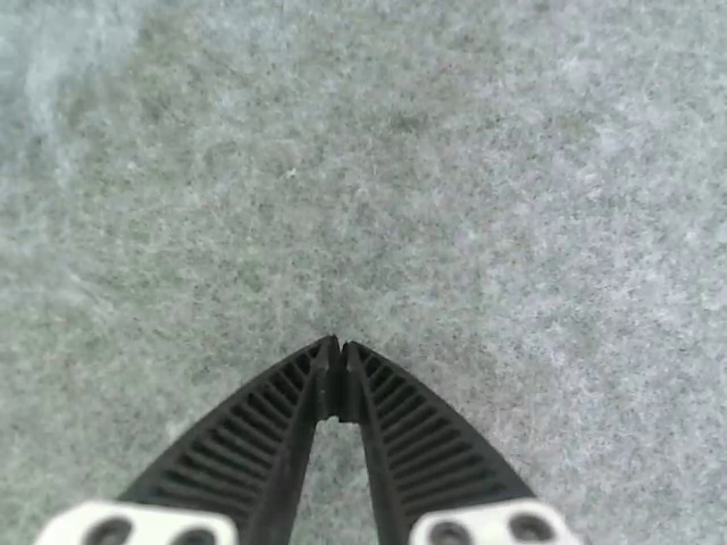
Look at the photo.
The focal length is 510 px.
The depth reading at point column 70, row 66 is 13cm.
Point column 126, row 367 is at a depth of 13cm.
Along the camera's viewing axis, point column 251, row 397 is 10cm out.
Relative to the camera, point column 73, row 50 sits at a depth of 13cm.
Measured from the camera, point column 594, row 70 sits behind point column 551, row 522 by 8cm.
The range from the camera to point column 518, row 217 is 15cm.
